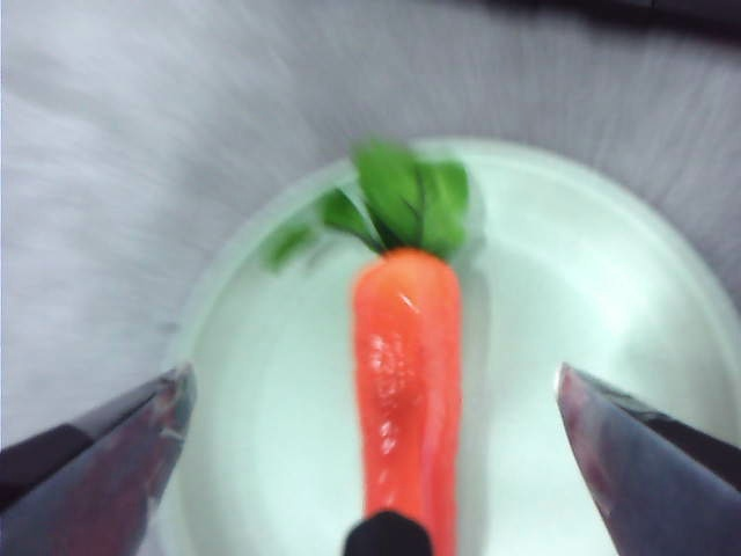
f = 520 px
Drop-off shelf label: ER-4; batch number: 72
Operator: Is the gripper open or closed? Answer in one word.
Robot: Open
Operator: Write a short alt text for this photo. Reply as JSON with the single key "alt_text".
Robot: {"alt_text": "An orange carrot with green leaves on a pale round plate, seen from above."}
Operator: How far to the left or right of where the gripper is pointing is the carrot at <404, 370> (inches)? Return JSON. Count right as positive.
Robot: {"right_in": 0.3}
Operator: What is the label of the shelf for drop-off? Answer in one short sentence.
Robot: The drop-off shelf label is ER-4.
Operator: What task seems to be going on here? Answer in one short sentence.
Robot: The gripper seems to be picking up a carrot from a plate or putting it down there.
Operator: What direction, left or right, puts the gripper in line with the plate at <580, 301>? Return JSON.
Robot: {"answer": "right"}
